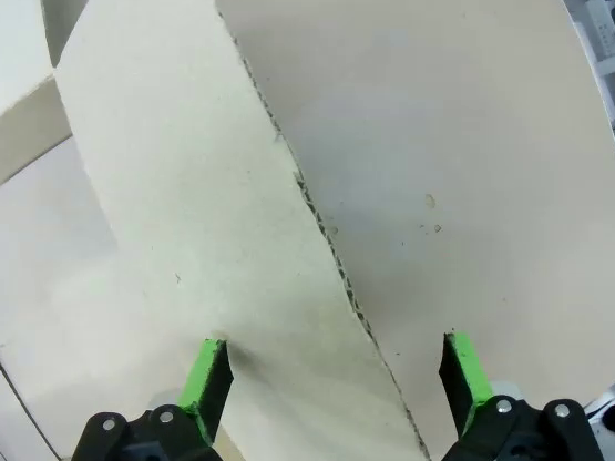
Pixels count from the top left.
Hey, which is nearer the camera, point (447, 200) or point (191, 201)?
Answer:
Point (191, 201)
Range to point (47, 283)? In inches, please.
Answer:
10.9in
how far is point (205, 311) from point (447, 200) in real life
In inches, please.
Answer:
8.4in
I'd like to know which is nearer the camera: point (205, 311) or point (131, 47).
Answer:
Point (131, 47)
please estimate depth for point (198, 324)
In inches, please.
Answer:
6.5in
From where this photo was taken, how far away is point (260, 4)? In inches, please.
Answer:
10.8in
